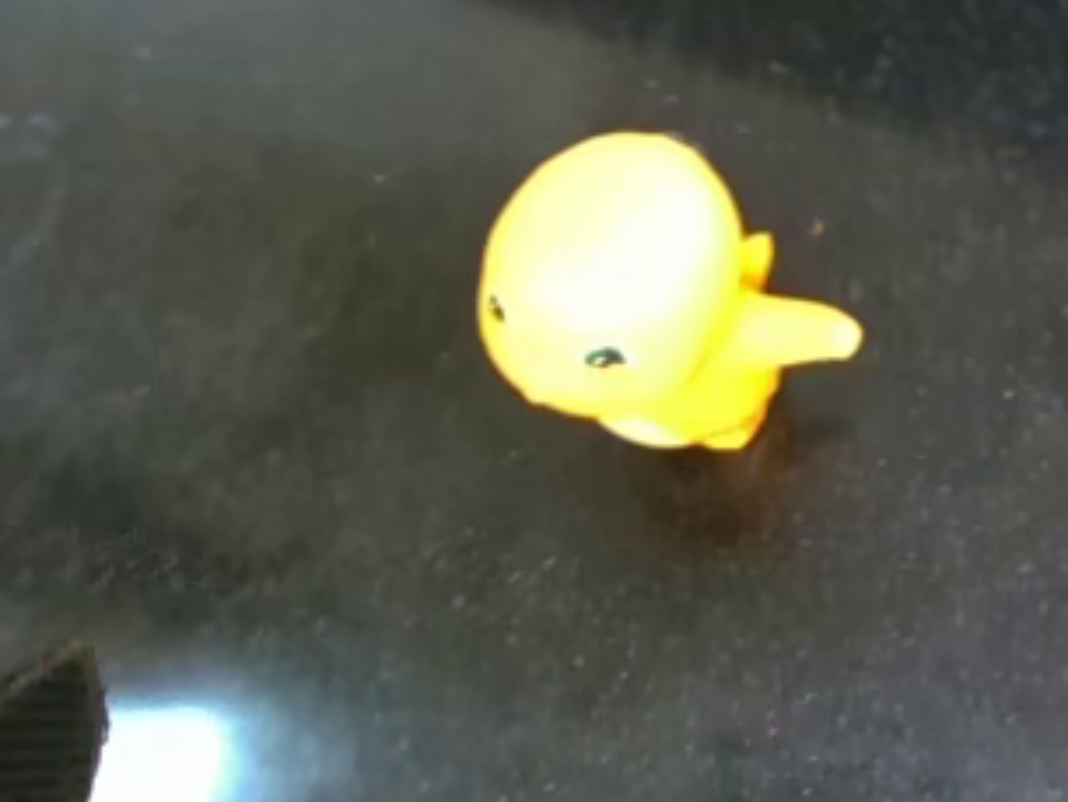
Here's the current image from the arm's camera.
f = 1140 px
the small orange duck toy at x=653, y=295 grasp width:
6.5 cm
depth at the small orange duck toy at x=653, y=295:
26.0 cm
